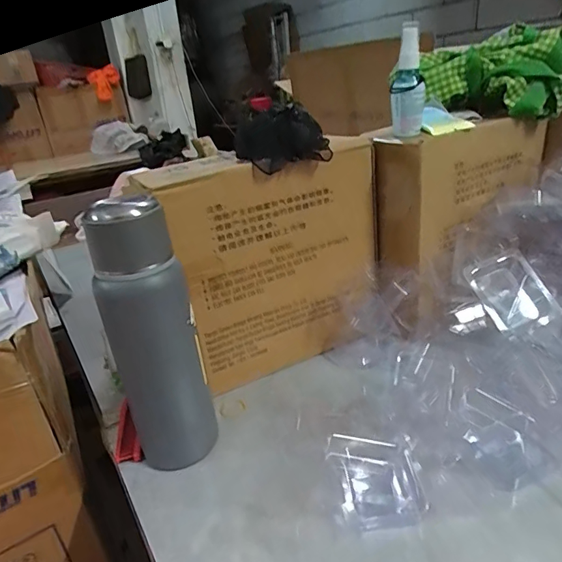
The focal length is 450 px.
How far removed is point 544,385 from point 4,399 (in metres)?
0.57

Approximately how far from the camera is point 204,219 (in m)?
0.48

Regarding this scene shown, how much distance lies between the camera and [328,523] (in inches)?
15.31

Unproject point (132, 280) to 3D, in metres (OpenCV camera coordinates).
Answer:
(-0.126, 0.000, 0.381)

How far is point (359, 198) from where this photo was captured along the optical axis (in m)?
0.57

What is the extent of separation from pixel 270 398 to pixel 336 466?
14.4 centimetres

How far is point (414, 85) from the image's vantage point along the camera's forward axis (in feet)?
1.74

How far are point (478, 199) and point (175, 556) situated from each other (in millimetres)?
548

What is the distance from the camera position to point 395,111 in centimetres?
54.8

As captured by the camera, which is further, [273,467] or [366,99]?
[366,99]

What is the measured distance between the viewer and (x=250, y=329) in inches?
22.27

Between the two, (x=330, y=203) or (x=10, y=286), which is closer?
(x=330, y=203)

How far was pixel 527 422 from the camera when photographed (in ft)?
1.50

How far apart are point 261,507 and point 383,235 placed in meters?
0.37

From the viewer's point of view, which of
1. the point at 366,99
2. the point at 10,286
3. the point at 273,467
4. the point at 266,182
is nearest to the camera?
the point at 273,467

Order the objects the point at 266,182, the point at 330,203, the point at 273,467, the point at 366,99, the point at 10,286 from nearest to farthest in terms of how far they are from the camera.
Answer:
the point at 273,467
the point at 266,182
the point at 330,203
the point at 10,286
the point at 366,99

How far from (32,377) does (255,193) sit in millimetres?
313

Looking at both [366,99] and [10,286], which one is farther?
[366,99]

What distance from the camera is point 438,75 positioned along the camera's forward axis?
0.63 metres

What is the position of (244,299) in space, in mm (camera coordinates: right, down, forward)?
(-45, 23, 546)

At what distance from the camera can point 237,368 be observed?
57.4cm

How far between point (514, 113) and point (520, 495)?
478 mm

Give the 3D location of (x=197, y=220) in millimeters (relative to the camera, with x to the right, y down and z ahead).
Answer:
(-90, -65, 481)
